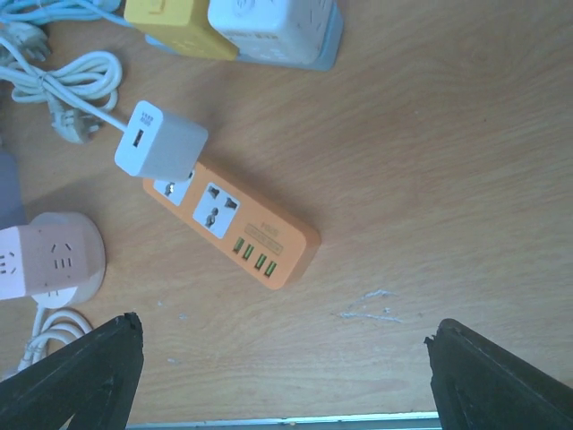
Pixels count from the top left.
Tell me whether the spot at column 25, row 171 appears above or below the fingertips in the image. The spot at column 25, row 171 appears above the fingertips in the image.
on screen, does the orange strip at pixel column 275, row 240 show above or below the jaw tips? In the camera image, the orange strip at pixel column 275, row 240 is above the jaw tips.
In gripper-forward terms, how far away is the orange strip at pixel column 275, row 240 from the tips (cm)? It's 15.0 cm.
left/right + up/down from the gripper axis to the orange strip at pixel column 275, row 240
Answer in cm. Move the gripper 0.8 cm left and 5.8 cm down.
